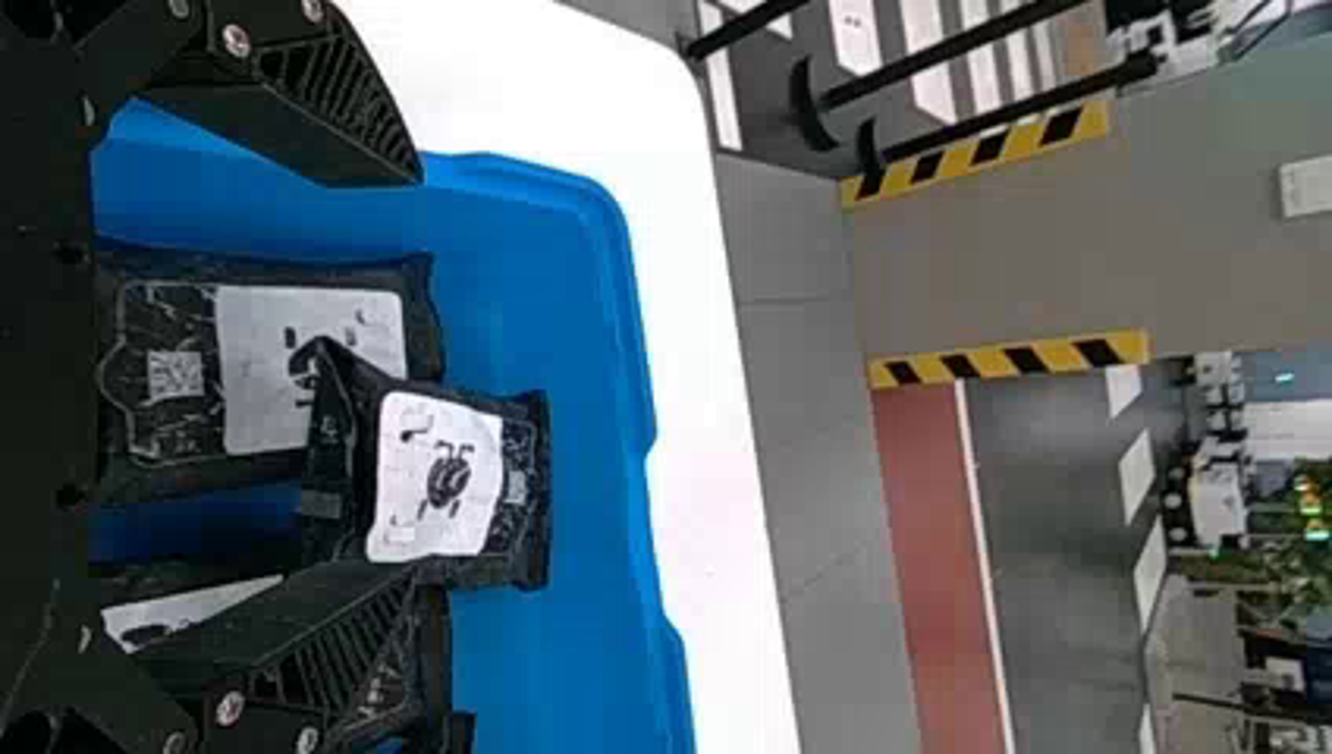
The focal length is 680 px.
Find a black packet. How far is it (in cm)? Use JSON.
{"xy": [208, 318], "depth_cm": 21.6}
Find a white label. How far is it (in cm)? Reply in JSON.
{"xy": [441, 447], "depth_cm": 24.0}
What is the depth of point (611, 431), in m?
0.299
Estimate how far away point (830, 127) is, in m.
2.272
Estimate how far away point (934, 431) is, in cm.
281.9
